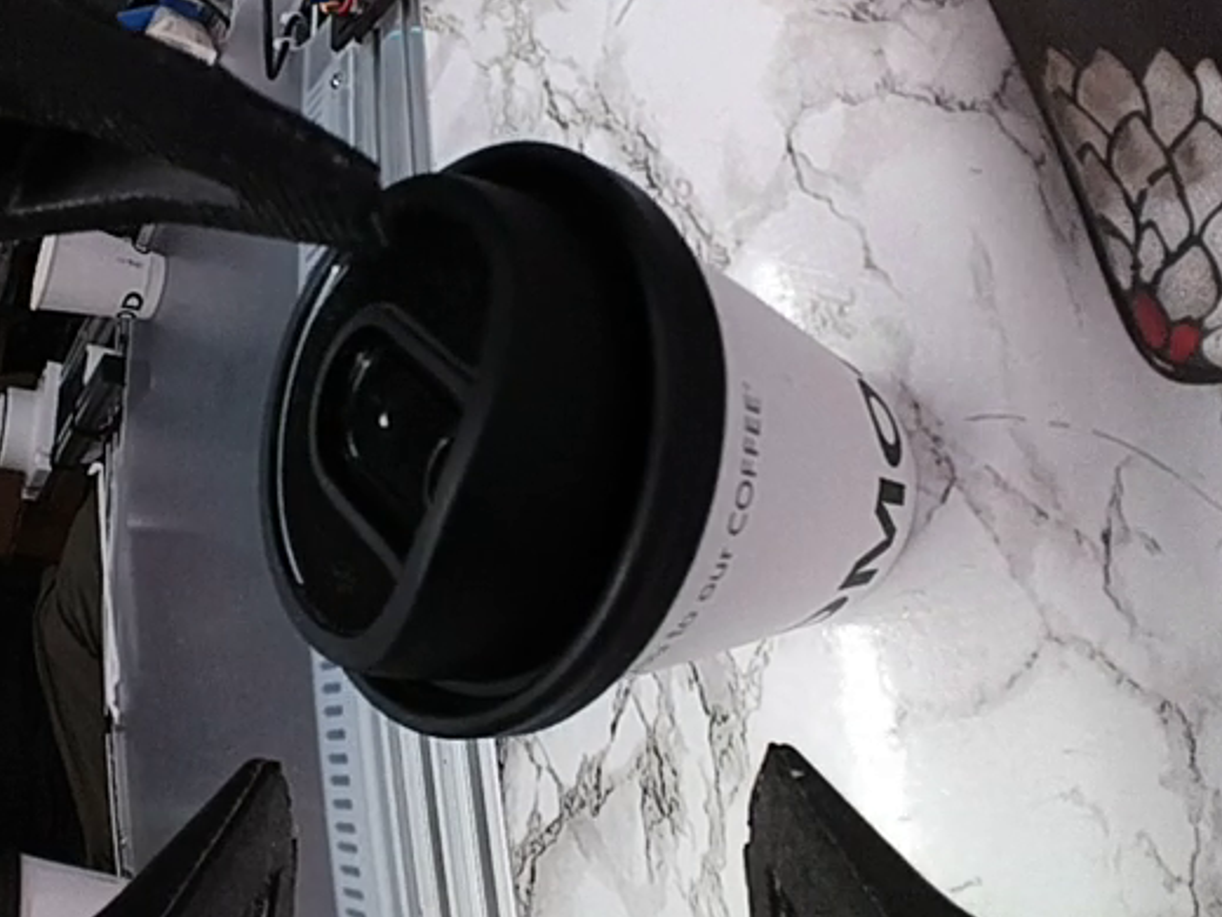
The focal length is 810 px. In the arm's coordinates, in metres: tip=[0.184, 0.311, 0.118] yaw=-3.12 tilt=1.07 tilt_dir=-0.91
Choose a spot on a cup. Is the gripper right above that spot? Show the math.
Cup: at (767, 469)
Going straight down, the gripper lands at: (867, 716)
Offset right in the picture ≈ 0.025 m, ignoring height (the point only appears left of the landing spot because of the viewpoint)
Offset up in the picture ≈ 0.042 m
Picture right, in the arm's axes = (cos(yaw), sin(yaw)) = (cos(-3.12), sin(-3.12)) = (-1.000, -0.022)
Picture up, in the arm's axes = (-sin(yaw), cos(yaw)) = (0.022, -1.000)
Move = offset right · picture right + offset up · picture up = 0.025 · (-1.000, -0.022) + 0.042 · (0.022, -1.000) = (-0.024, -0.043) m
New position = tip + move = (0.184, 0.311) + (-0.024, -0.043) = (0.160, 0.268) m
Length of the move = √((-0.024)² + (-0.043)²) = 0.049 m
Lined up (within 0.02 m)? 0.049 ≥ 0.02, so no
